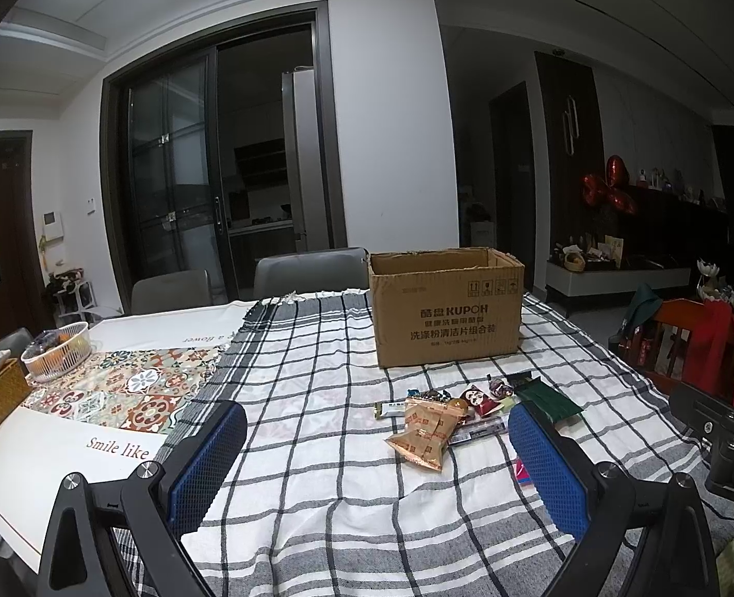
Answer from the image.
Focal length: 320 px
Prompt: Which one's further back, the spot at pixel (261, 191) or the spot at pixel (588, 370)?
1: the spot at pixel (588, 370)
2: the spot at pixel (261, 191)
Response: 2

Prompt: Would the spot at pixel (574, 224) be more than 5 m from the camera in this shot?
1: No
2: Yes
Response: 1

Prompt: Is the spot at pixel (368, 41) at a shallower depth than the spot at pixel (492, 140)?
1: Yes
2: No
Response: 1

